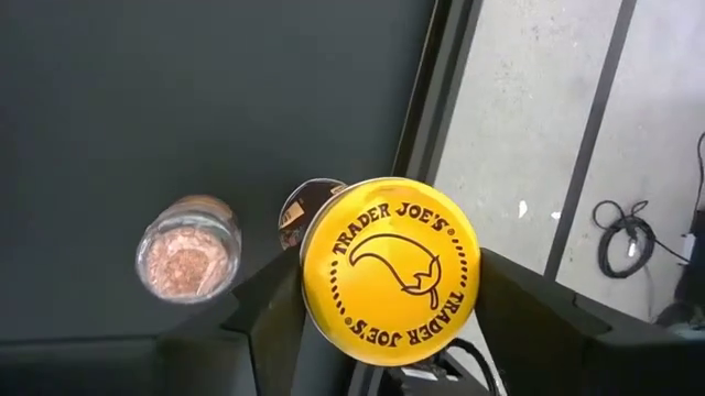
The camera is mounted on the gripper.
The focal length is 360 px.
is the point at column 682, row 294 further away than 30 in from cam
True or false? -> True.
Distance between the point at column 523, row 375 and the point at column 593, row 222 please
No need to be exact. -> 168 cm.
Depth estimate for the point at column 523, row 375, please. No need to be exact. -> 7 cm.
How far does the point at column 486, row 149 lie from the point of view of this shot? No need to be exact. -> 124 cm.
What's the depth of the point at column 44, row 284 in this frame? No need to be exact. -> 18 cm.
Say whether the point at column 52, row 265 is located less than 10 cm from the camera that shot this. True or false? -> False.
